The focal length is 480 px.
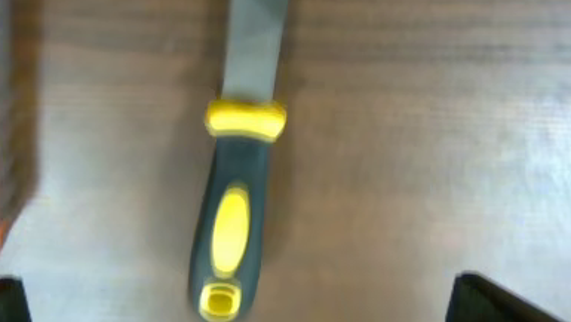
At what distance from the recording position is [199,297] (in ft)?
0.623

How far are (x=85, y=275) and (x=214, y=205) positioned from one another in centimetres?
9.0

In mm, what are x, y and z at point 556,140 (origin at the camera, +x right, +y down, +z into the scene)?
(96, -8, 179)

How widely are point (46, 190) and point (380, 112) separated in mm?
133

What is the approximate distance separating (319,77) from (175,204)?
7.8cm

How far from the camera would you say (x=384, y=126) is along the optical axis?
173 millimetres

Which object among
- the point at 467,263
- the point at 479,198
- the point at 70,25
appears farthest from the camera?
the point at 467,263

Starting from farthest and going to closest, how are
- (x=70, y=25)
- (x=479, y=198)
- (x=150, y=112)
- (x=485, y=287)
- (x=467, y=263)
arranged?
(x=467, y=263) → (x=479, y=198) → (x=150, y=112) → (x=70, y=25) → (x=485, y=287)

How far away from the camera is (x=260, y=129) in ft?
0.520

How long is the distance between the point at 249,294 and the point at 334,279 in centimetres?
4.5

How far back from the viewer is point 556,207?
19.8 cm

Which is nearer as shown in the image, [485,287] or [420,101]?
[485,287]

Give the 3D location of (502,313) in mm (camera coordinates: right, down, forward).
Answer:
(34, 24, 82)

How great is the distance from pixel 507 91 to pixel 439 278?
0.094 m

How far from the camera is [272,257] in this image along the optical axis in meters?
0.211

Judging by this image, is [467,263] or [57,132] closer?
[57,132]

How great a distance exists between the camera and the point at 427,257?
0.214 metres

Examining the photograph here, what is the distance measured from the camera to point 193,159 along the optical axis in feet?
0.587

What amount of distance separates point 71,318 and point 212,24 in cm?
17.1

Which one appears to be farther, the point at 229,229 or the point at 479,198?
the point at 479,198

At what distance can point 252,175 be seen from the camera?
0.166 meters

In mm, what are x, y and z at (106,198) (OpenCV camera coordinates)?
(-72, 15, 189)

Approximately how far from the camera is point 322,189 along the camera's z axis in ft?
0.622
